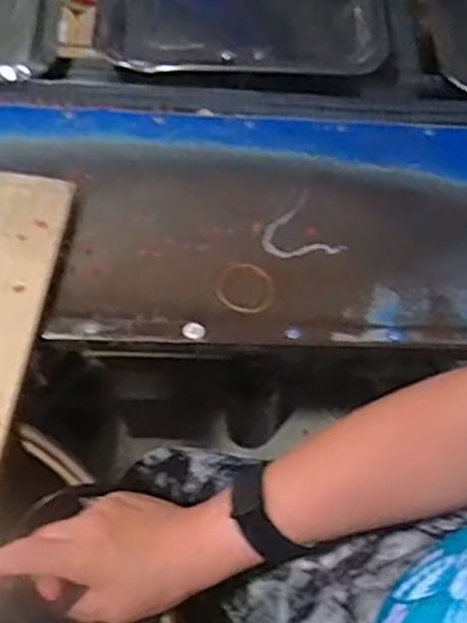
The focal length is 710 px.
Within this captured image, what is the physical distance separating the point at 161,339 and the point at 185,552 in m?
0.187

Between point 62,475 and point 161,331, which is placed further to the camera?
point 161,331

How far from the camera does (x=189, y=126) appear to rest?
0.691 meters

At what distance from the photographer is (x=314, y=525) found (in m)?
0.400

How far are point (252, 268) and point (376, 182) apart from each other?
154mm

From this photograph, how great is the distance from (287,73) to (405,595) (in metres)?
0.497

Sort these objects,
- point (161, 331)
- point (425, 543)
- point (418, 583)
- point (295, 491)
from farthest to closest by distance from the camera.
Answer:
point (161, 331) > point (425, 543) > point (295, 491) > point (418, 583)

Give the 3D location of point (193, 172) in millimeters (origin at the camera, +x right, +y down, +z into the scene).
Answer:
(-36, -126, 664)

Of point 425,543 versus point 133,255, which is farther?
point 133,255

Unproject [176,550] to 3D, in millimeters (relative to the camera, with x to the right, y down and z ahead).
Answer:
(-34, 146, 420)

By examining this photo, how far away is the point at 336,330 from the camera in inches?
22.35

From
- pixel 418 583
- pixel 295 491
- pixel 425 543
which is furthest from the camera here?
pixel 425 543

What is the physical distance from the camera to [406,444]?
0.373 m

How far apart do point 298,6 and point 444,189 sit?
0.766 feet

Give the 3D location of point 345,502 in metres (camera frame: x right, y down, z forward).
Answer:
(0.064, 0.109, 0.392)

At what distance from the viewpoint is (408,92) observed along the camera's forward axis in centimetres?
71.2

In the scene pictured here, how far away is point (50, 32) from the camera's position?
0.688 m

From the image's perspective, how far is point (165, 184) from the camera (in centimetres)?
65.8

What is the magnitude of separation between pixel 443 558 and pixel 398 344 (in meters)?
0.274

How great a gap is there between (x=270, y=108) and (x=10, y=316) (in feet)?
1.057

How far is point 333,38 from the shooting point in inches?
27.45

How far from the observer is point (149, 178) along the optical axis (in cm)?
66.3

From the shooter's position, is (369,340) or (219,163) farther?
(219,163)
